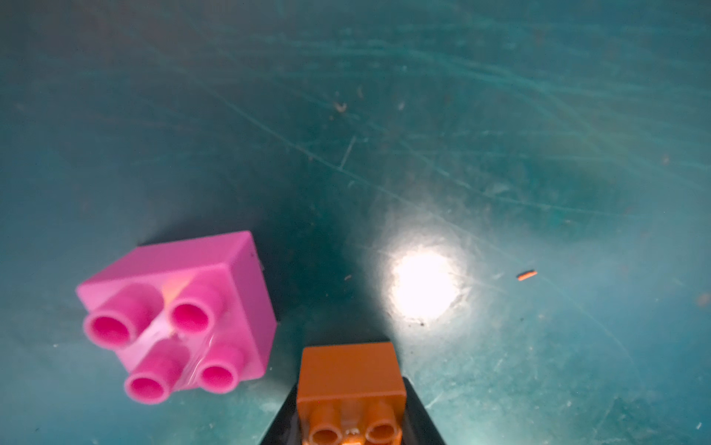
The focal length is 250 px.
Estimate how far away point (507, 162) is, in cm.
6.6
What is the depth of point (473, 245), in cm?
7.5
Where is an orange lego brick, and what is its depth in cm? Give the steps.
Pixel: (351, 394)
Edges: (297, 393), (406, 393)
Apparent span = 406 - 297 = 109 px
Real span ≈ 3.2 cm
Depth = focal length · real span / apparent span = 250 · 3.2 / 109 = 7.3 cm
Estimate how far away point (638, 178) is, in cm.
7.0
